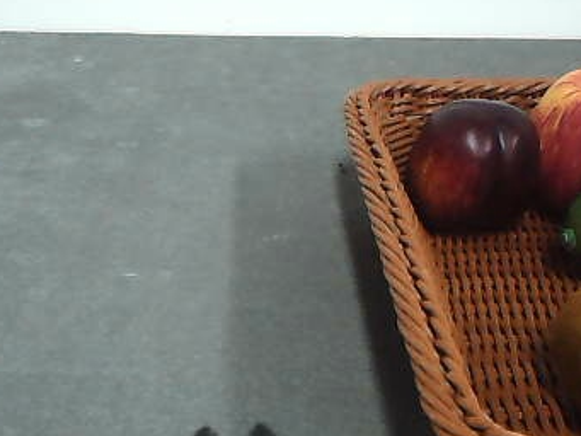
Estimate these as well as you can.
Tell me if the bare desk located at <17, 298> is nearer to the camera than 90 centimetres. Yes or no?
yes
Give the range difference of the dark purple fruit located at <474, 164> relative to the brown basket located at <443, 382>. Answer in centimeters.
Roughly 14.6 centimetres farther from the camera.
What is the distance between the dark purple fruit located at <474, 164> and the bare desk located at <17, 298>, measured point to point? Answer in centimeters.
Close to 22.1 centimetres.
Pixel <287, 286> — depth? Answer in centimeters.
Pixel <287, 286> sits about 37.0 centimetres away.
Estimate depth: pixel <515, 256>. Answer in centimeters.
Around 38.1 centimetres.
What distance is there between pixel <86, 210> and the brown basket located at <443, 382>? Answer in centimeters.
Just about 26.6 centimetres.
